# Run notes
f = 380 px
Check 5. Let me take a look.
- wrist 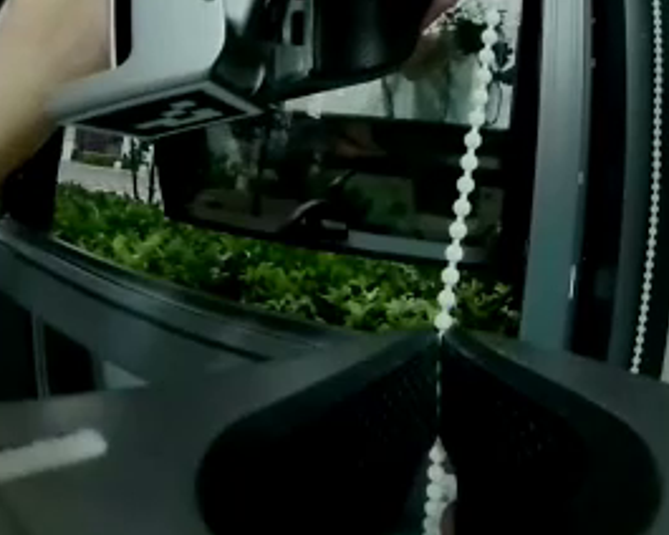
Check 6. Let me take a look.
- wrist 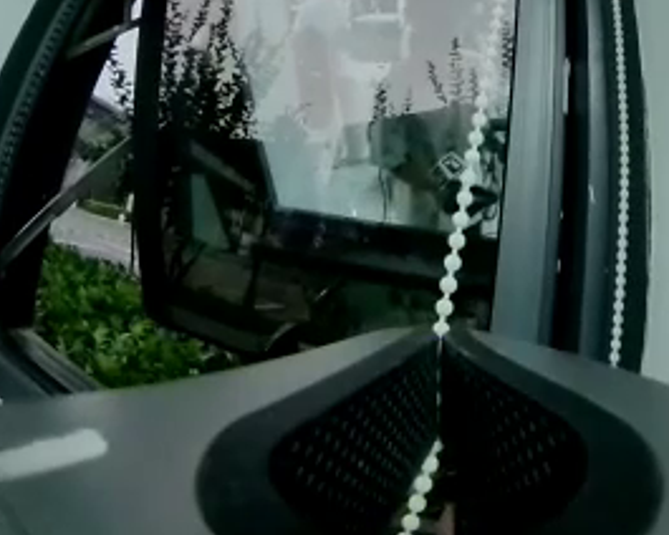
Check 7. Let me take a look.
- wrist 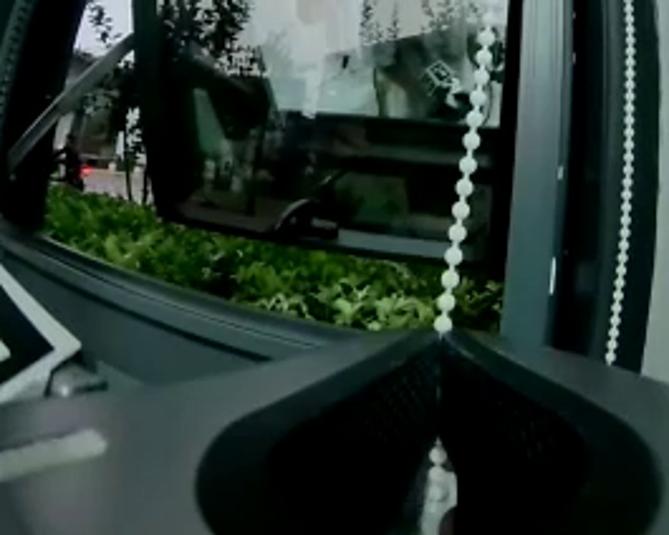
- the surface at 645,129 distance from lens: 14.7 cm
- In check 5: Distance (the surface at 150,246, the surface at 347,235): 50.2 cm
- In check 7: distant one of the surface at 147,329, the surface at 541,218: the surface at 147,329
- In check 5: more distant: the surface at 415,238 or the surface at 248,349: the surface at 415,238
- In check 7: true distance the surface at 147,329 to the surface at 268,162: 35.1 cm
